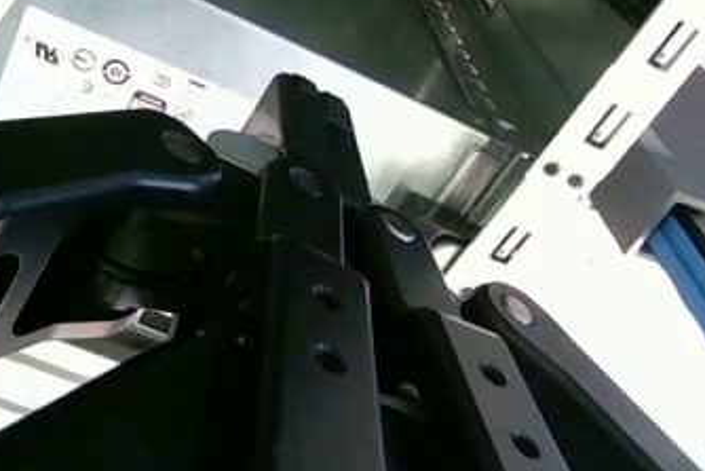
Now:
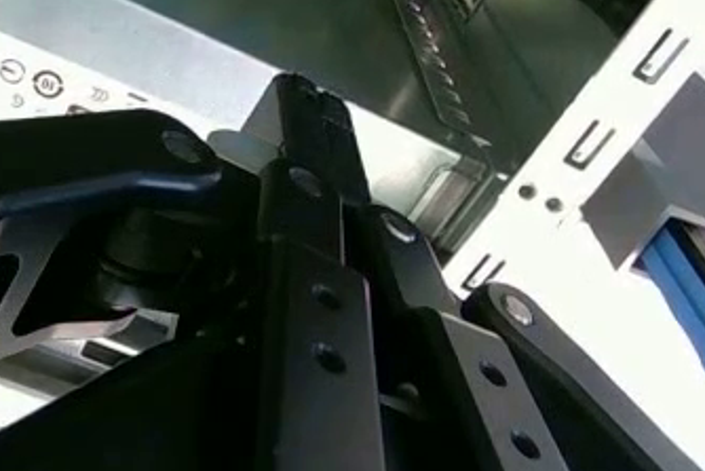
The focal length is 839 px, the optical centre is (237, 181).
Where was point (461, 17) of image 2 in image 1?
[481, 14]
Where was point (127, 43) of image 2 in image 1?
[190, 34]
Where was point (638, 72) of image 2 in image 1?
[652, 61]
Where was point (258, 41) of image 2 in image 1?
[299, 32]
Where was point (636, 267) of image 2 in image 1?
[643, 251]
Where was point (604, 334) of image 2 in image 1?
[612, 318]
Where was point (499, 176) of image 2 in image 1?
[524, 156]
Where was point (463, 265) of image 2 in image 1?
[491, 237]
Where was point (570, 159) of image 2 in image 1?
[591, 139]
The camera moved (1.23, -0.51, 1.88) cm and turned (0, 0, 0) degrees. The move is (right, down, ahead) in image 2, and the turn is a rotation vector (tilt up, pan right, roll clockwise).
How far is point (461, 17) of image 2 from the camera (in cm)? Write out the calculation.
In image 1: (481, 14)
Lens distortion: small
With the camera's turn undone = (481, 14) rotated by (0, 0, 0) degrees = (481, 14)
Shift in x = 481 - 461 = 20 px
Pixels from centre = 481 - 237 = 244 px
Depth = (focal length · move right - pixels from centre · move ahead) / shift = (839 · 1.23 - 244 · 1.88) / 20 = (1031.97 - 458.72) / 20 = 573.25 / 20 = 28.7 cm
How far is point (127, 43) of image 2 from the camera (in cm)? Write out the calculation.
In image 1: (190, 34)
Lens distortion: small
With the camera's turn undone = (190, 34) rotated by (0, 0, 0) degrees = (190, 34)
Shift in x = 190 - 127 = 63 px
Pixels from centre = 190 - 237 = -47 px
Depth = (focal length · move right - pixels from centre · move ahead) / shift = (839 · 1.23 - (-47) · 1.88) / 63 = (1031.97 - (-88.36)) / 63 = 1120.33 / 63 = 17.8 cm
